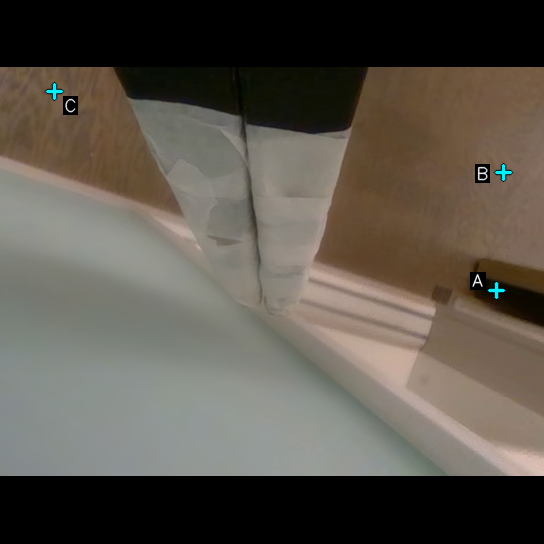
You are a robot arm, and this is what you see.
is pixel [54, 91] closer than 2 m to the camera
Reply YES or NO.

YES

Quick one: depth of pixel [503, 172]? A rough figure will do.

1.10 m

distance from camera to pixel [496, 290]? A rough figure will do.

1.11 m

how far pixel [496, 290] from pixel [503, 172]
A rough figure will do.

0.28 m

